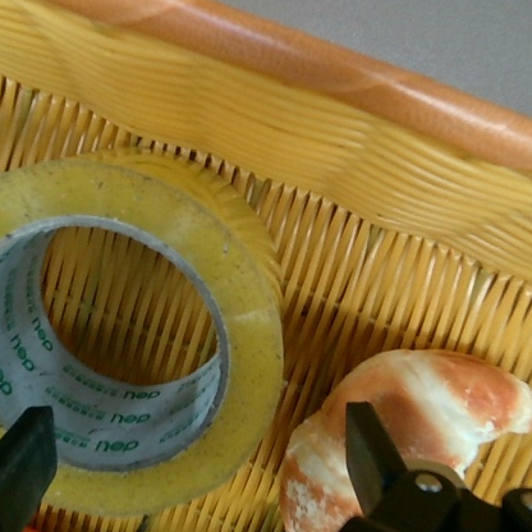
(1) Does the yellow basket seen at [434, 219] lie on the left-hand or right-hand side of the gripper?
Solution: Right
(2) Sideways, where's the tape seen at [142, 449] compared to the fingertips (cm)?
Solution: 1.8 centimetres left
